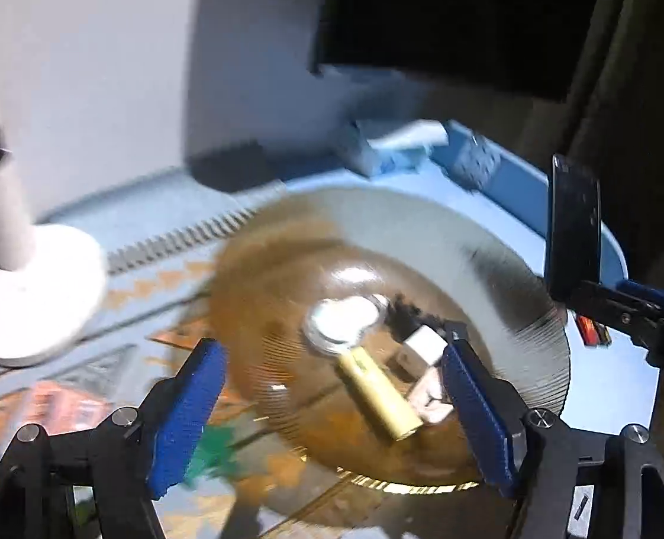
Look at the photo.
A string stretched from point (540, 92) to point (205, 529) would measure 0.944 m.
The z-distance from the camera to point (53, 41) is 0.198 m.
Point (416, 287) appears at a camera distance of 0.355 m.
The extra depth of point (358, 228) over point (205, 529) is 0.205 m.
